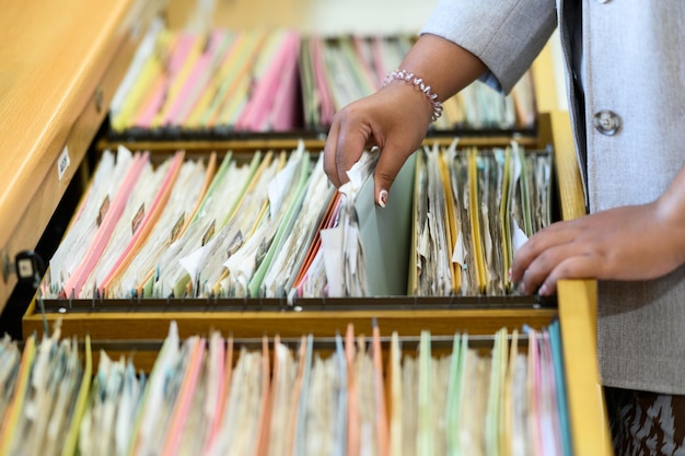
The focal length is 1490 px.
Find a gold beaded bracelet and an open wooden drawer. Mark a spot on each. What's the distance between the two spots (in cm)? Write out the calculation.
Gold beaded bracelet: pixel (418, 85), depth ≈ 170.2 cm
Open wooden drawer: pixel (378, 310), depth ≈ 147.8 cm
Difference in the image plane ≈ 24.9 cm
Depth difference = 170.2 − 147.8 = 22.4 cm
Straight-line distance = √(difference in the image plane² + depth difference²) = √(24.9² + 22.4²) = 33.5 cm
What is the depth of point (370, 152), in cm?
166.1
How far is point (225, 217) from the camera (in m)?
1.697
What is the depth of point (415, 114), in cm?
168.4
